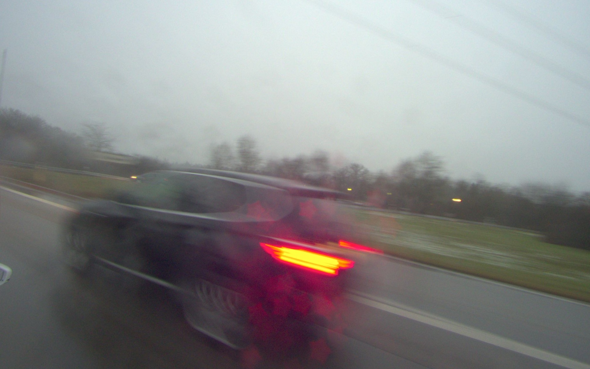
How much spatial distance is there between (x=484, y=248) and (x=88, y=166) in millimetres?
27944

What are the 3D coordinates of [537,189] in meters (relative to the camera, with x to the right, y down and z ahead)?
(38.63, -0.55, 48.51)

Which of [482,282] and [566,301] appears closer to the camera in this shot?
[566,301]

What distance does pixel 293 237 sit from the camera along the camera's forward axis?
99.5 inches

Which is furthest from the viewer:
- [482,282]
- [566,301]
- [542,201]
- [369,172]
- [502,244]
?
[369,172]

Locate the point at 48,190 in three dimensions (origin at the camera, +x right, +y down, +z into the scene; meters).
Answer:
(-10.37, -0.10, 12.69)

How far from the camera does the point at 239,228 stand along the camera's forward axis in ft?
9.68

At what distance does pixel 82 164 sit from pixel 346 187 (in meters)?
47.7

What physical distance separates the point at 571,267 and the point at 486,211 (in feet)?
127

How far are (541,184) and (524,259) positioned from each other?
33.3m

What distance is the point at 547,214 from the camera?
46.9m

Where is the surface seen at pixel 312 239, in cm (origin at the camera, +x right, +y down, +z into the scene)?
(14, 37, 246)

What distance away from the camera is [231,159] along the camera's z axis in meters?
53.3

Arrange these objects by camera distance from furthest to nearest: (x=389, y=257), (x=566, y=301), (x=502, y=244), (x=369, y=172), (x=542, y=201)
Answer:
(x=369, y=172)
(x=542, y=201)
(x=502, y=244)
(x=389, y=257)
(x=566, y=301)

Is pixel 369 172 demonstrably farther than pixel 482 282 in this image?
Yes

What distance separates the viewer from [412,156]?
5475 cm

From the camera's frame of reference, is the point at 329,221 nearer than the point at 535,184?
Yes

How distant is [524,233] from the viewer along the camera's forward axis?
38.6 m

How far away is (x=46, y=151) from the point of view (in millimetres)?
12699

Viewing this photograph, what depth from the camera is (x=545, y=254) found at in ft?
79.0

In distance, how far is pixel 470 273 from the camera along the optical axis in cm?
891

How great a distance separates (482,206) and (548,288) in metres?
52.4

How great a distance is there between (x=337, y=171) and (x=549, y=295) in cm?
4820
